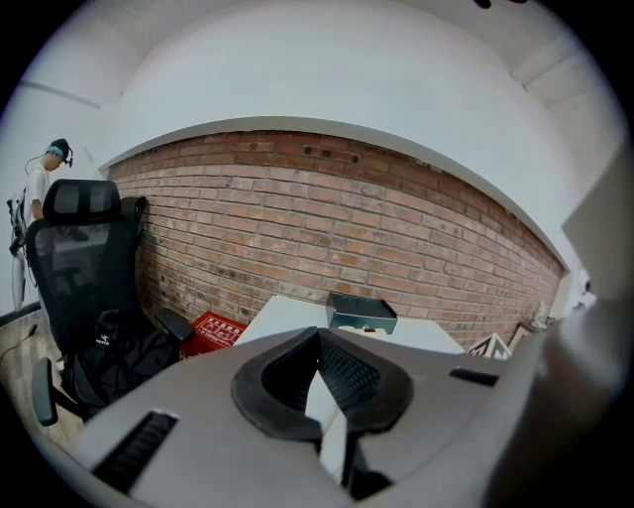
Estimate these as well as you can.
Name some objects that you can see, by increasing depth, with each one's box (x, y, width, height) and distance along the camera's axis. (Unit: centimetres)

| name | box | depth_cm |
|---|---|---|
| dark metal box | [326, 293, 71, 40] | 49.2 |
| red box | [180, 312, 66, 46] | 55.9 |

